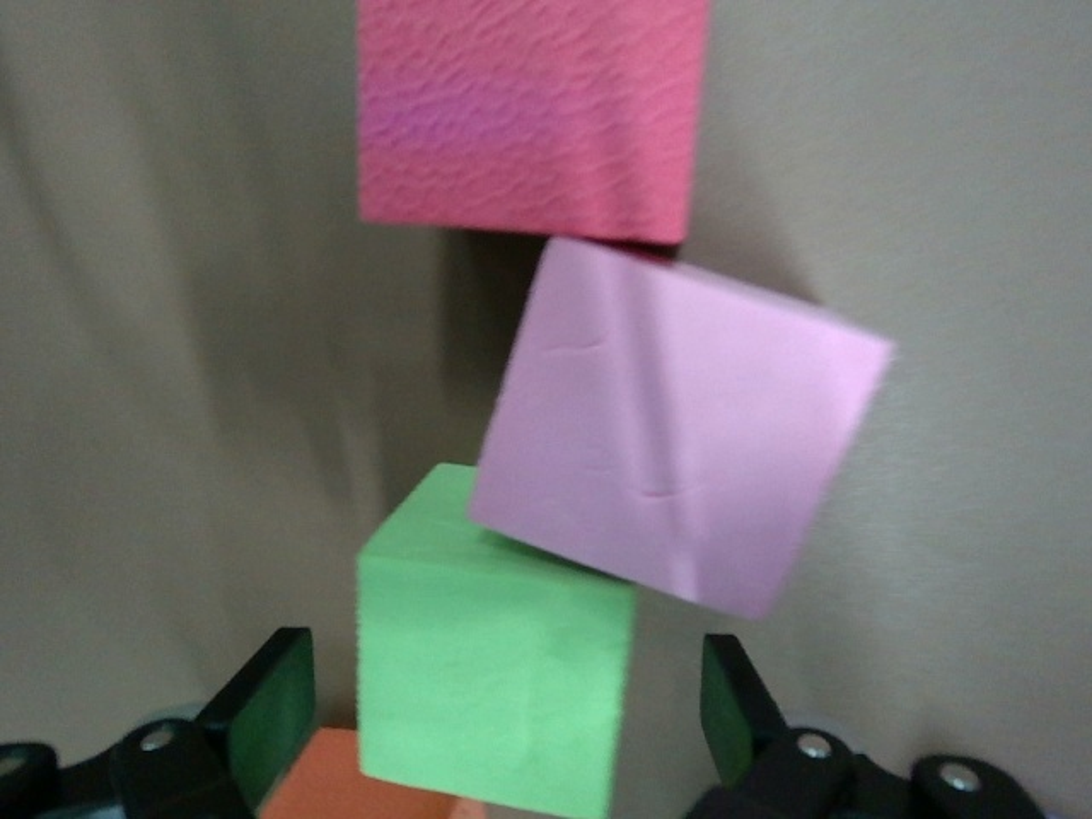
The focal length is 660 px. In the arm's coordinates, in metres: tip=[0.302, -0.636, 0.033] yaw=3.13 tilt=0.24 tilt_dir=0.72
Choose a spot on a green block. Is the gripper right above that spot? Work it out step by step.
Green block: pixel (492, 674)
Where the gripper would land: (509, 666)
Error right in the picture ≈ 0.001 m
Error up in the picture ≈ 0.011 m
Picture right, in the arm's axes = (cos(yaw), sin(yaw)) = (cos(3.13), sin(3.13)) = (-1.000, 0.012)
Picture up, in the arm's axes = (-sin(yaw), cos(yaw)) = (-0.012, -1.000)
Move = error right * picture right + error up * picture up = 0.001 * (-1.000, 0.012) + 0.011 * (-0.012, -1.000) = (-0.001, -0.011) m
Target = tip + move = (0.302, -0.636) + (-0.001, -0.011) = (0.301, -0.647) m
Length of the move = sqrt((-0.001)^2 + (-0.011)^2) = 0.011 m
Lined up (within 0.02 m)? 0.011 < 0.02, so yes
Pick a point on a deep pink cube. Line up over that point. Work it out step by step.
Deep pink cube: pixel (529, 110)
Where the gripper would land: (509, 666)
Error right in the picture ≈ 0.014 m
Error up in the picture ≈ 0.124 m
Picture right, in the arm's axes = (cos(yaw), sin(yaw)) = (cos(3.13), sin(3.13)) = (-1.000, 0.012)
Picture up, in the arm's axes = (-sin(yaw), cos(yaw)) = (-0.012, -1.000)
Move = error right * picture right + error up * picture up = 0.014 * (-1.000, 0.012) + 0.124 * (-0.012, -1.000) = (-0.015, -0.124) m
Target = tip + move = (0.302, -0.636) + (-0.015, -0.124) = (0.287, -0.760) m
Length of the move = sqrt((-0.015)^2 + (-0.124)^2) = 0.125 m
Lined up before the move (within 0.02 m)? 0.125 >= 0.02, so no
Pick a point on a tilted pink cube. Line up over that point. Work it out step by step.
Tilted pink cube: pixel (681, 425)
Where the gripper would land: (509, 666)
Error right in the picture ≈ 0.040 m
Error up in the picture ≈ 0.068 m
Picture right, in the arm's axes = (cos(yaw), sin(yaw)) = (cos(3.13), sin(3.13)) = (-1.000, 0.012)
Picture up, in the arm's axes = (-sin(yaw), cos(yaw)) = (-0.012, -1.000)
Move = error right * picture right + error up * picture up = 0.040 * (-1.000, 0.012) + 0.068 * (-0.012, -1.000) = (-0.041, -0.068) m
Target = tip + move = (0.302, -0.636) + (-0.041, -0.068) = (0.261, -0.704) m
Length of the move = sqrt((-0.041)^2 + (-0.068)^2) = 0.079 m
Lined up before the move (within 0.02 m)? 0.079 >= 0.02, so no
